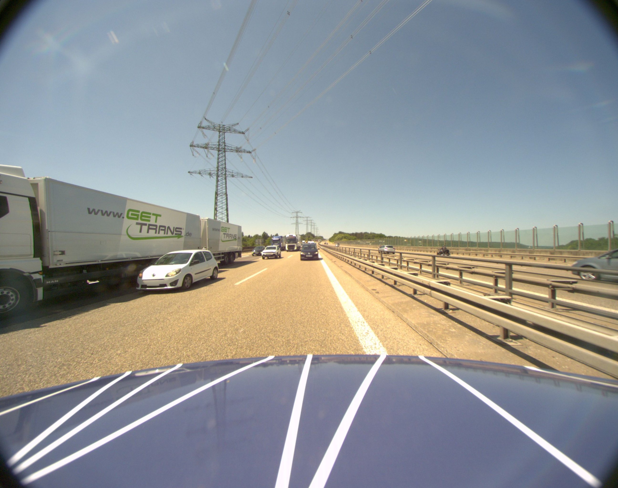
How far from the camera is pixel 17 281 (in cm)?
561

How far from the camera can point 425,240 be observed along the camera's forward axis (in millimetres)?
47514

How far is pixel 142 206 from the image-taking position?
30.7 ft

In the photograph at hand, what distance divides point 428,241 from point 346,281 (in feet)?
141

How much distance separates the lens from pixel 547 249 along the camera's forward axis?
22597 millimetres

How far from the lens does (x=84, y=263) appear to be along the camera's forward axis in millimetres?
6889

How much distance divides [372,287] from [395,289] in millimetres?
864

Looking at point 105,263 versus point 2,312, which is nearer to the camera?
point 2,312

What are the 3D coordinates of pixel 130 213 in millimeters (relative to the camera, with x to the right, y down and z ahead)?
(-7250, -1346, 8764)

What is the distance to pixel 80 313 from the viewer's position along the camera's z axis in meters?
5.93

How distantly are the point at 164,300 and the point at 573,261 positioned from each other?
31.8 m

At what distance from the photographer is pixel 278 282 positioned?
965 centimetres

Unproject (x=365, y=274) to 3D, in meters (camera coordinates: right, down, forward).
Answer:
(2.71, 1.39, 10.65)

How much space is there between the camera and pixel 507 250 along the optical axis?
26776mm

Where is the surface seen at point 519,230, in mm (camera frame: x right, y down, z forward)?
(24780, -1856, 25646)

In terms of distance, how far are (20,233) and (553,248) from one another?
117 ft

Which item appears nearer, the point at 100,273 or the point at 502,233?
the point at 100,273

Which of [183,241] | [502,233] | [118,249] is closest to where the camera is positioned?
[118,249]

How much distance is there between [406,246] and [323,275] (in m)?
50.8

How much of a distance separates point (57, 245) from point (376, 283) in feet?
32.9

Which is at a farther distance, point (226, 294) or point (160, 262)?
point (160, 262)

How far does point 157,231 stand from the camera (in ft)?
33.2

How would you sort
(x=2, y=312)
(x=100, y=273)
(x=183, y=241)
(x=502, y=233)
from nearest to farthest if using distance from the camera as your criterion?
(x=2, y=312), (x=100, y=273), (x=183, y=241), (x=502, y=233)
